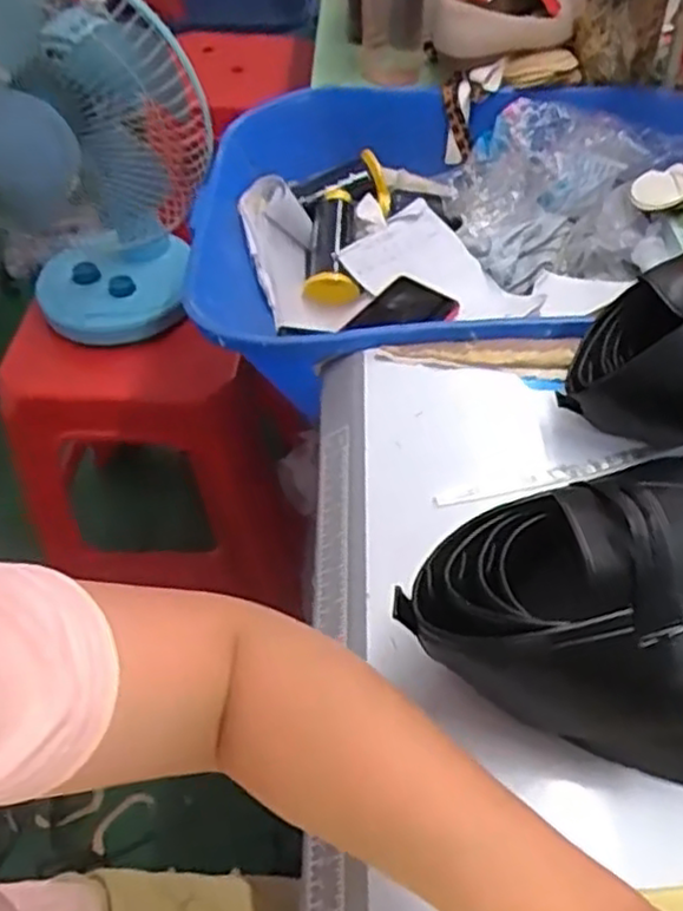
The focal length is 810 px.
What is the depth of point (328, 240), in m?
0.913
